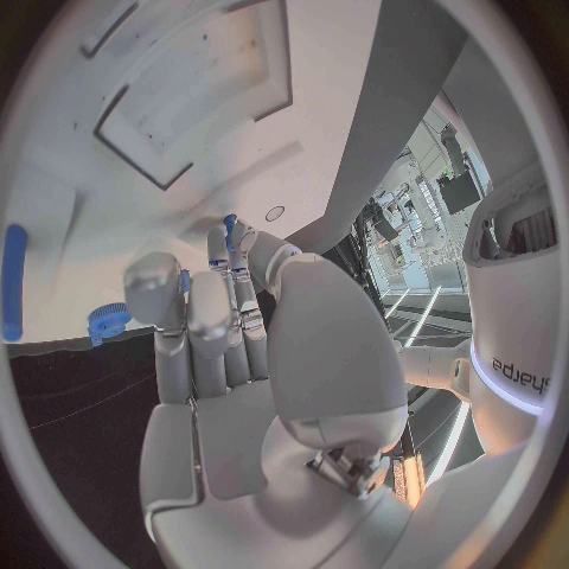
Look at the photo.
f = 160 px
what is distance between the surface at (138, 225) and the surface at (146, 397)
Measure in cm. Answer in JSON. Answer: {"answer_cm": 84.0}
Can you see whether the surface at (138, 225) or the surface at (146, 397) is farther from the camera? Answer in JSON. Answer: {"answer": "surface at (146, 397)"}
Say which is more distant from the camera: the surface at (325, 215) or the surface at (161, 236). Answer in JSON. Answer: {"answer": "surface at (325, 215)"}
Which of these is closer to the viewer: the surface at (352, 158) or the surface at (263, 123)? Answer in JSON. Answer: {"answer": "surface at (263, 123)"}
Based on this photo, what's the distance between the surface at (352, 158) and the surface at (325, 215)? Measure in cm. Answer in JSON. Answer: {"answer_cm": 12.5}
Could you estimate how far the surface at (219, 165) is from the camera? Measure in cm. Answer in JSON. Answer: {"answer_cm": 8.3}
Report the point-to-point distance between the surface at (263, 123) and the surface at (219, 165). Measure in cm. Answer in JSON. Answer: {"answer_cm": 3.2}
